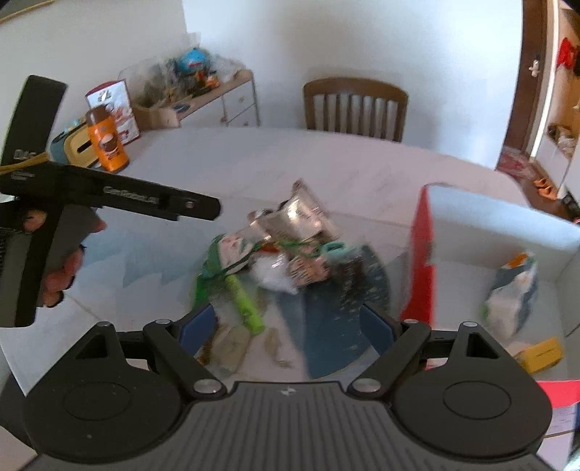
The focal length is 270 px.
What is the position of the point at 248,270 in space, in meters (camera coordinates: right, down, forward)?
(-0.051, 0.038, 0.350)

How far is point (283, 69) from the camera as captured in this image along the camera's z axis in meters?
1.12

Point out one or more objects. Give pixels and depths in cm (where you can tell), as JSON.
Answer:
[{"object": "lime-green tube", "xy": [245, 304], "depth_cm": 29.7}, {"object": "small yellow packet", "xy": [540, 353]}, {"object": "red-sided box", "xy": [471, 232], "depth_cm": 28.8}, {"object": "blue-and-white pouch", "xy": [515, 290], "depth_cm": 21.5}]

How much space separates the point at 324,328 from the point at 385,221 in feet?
0.65

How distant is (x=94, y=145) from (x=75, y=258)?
572 mm

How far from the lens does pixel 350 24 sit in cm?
86.9

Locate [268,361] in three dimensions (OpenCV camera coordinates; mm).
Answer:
(-20, 124, 263)

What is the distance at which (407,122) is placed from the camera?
111.8 centimetres

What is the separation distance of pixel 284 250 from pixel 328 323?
0.342ft

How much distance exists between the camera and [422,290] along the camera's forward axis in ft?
0.67

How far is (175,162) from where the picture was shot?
60.3cm

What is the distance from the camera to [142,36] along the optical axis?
794 millimetres

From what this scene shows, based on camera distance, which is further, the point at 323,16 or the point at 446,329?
the point at 323,16

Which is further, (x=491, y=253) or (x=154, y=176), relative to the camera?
(x=154, y=176)

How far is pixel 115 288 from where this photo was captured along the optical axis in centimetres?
34.4

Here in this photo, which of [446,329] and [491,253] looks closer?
[446,329]

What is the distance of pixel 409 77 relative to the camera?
3.144ft

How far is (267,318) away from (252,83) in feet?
4.14
